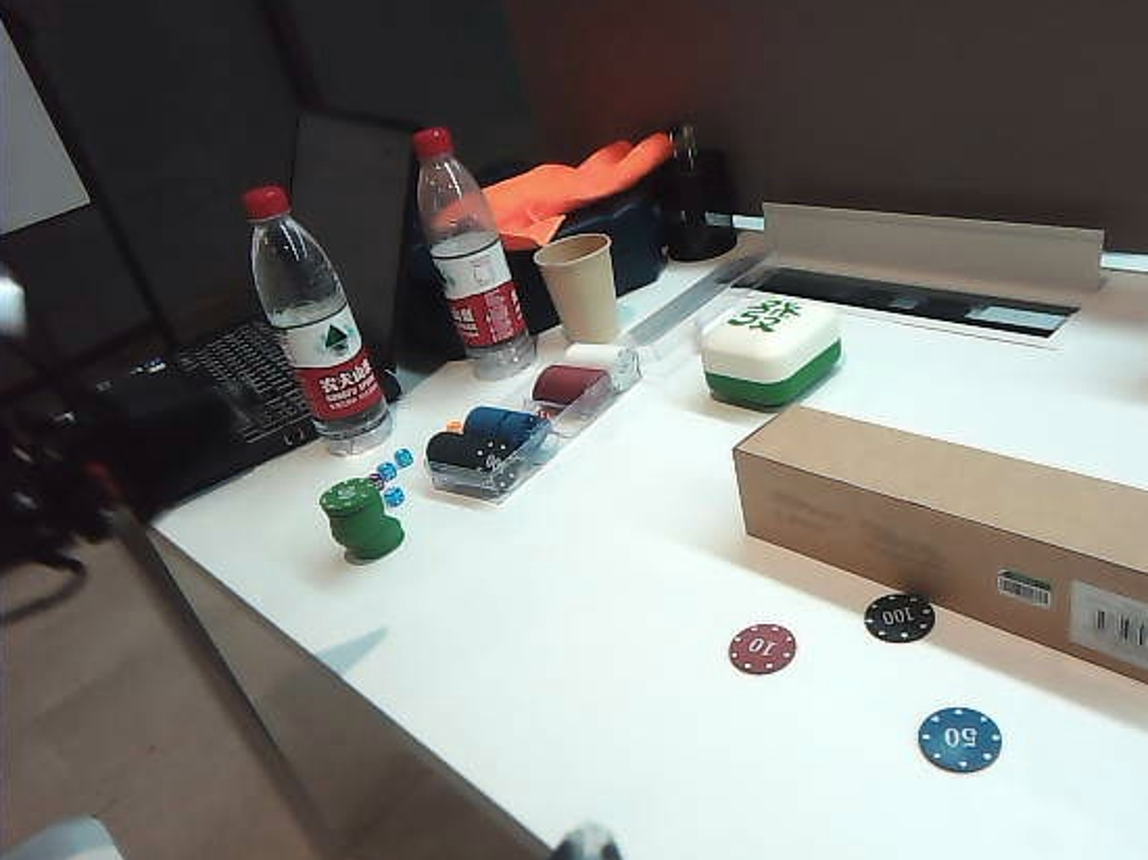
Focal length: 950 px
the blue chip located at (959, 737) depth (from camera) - 46.1 cm
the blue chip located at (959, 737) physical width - 3.8 cm
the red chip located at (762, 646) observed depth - 54.0 cm
